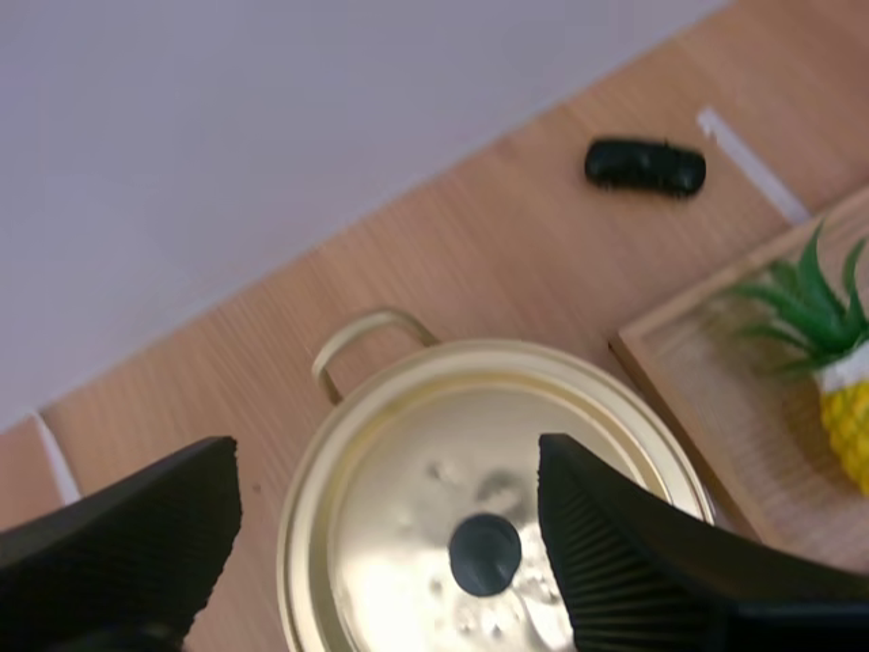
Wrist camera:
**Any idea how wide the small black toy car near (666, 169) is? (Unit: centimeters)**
About 2.6 centimeters.

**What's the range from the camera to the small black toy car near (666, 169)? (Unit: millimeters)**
297 millimeters or so.

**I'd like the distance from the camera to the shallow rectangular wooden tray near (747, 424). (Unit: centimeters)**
Its depth is about 26.5 centimeters.

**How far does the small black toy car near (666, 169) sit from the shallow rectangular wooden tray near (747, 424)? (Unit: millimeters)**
approx 145 millimeters

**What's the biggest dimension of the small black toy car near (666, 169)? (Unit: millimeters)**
Estimated 67 millimeters.

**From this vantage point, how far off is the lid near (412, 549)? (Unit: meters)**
Depth: 0.212 meters.

